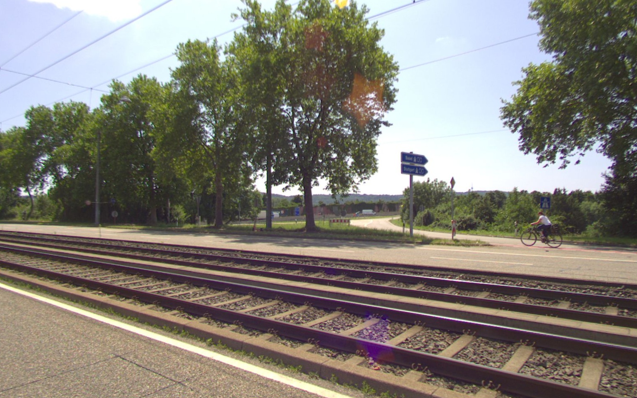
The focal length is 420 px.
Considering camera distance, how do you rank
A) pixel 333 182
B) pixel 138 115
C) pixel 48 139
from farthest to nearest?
pixel 48 139
pixel 138 115
pixel 333 182

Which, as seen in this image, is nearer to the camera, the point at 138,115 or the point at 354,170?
the point at 354,170

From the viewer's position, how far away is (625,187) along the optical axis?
25.5 metres

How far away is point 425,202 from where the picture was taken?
79368 mm

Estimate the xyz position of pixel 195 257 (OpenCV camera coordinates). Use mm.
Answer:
(-4327, 2020, 14649)

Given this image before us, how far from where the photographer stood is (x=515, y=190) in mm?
42862

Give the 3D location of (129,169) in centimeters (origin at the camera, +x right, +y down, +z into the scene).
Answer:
(-2228, -338, 4918)

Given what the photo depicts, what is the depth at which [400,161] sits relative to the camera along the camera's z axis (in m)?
21.9

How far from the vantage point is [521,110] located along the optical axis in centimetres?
2751

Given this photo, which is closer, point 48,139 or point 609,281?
point 609,281

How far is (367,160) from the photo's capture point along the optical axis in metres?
34.2

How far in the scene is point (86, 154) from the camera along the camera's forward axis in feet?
173

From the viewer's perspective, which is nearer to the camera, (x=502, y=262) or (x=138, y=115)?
(x=502, y=262)

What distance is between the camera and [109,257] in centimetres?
1415

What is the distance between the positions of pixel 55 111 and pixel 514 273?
7363cm

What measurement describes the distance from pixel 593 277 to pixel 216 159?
36.0m

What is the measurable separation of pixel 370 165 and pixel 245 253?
21653 mm

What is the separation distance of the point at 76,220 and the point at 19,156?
11843 mm

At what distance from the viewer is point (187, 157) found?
37.4 meters

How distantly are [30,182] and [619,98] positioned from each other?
72.3 m

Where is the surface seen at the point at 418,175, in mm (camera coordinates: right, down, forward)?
(5461, -1232, 22737)

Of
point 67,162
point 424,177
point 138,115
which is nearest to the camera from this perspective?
point 424,177

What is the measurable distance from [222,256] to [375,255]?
5.57 meters
